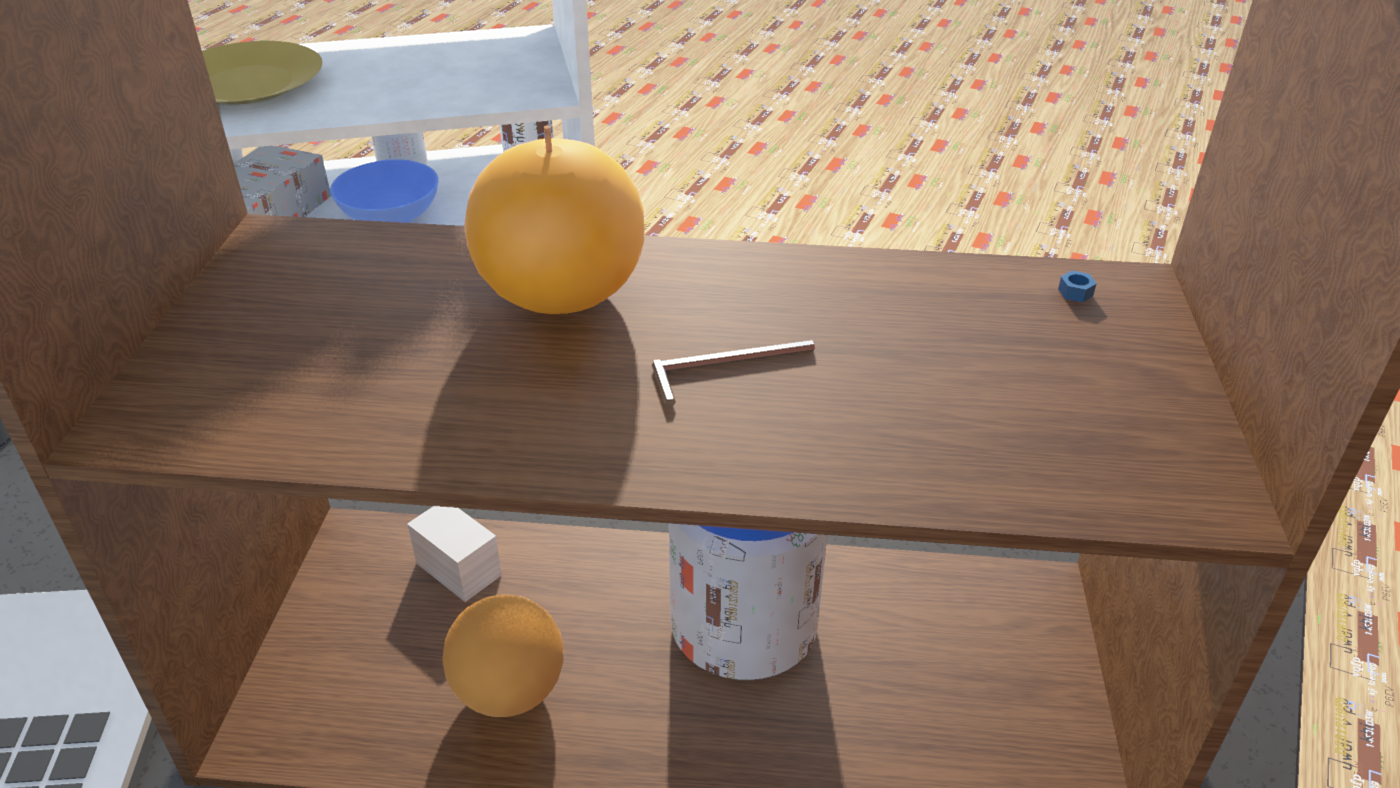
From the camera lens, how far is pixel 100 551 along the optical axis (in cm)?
43.4

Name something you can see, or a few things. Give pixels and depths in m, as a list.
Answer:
- ball [503, 655]: 0.510 m
- hex key [720, 360]: 0.440 m

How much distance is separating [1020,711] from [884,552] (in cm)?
11.7

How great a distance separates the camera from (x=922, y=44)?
11.483ft

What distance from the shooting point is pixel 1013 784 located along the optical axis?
20.33 inches

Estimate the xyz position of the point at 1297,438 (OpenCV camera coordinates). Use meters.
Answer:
(0.195, 0.014, 0.368)

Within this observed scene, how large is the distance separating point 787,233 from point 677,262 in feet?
7.037

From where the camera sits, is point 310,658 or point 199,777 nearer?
point 199,777

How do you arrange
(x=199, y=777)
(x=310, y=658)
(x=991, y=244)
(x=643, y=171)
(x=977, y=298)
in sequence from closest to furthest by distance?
1. (x=977, y=298)
2. (x=199, y=777)
3. (x=310, y=658)
4. (x=991, y=244)
5. (x=643, y=171)

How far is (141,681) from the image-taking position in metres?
0.473

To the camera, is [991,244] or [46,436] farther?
[991,244]

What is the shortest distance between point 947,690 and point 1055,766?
60 mm

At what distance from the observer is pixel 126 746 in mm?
524

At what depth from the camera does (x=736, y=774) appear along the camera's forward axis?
0.520 meters

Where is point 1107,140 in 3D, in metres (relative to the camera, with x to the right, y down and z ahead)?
(1.079, -0.671, 2.990)

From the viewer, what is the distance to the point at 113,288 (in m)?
0.431

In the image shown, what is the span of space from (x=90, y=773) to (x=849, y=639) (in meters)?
0.363

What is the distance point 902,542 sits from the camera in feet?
2.111
